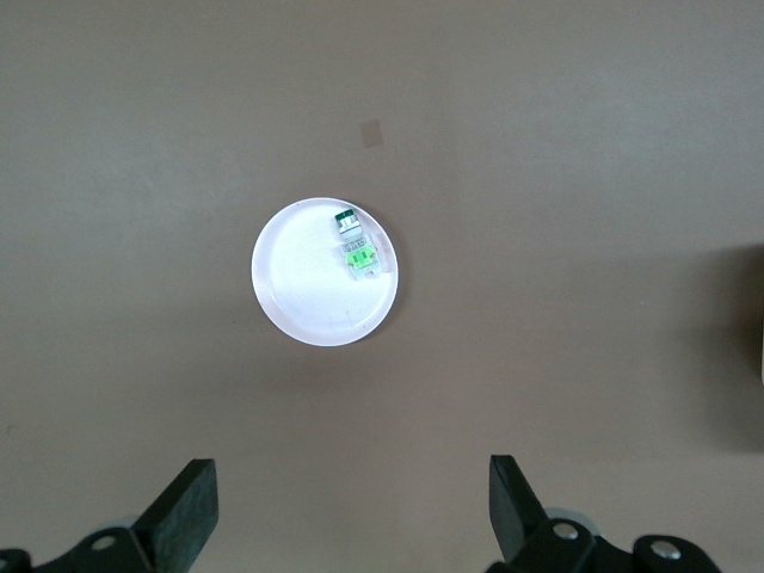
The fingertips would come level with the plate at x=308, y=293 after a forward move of 0.430 meters.
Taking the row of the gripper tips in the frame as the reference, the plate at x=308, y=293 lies above it.
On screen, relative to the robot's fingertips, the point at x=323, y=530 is lower.
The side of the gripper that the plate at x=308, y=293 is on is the left.
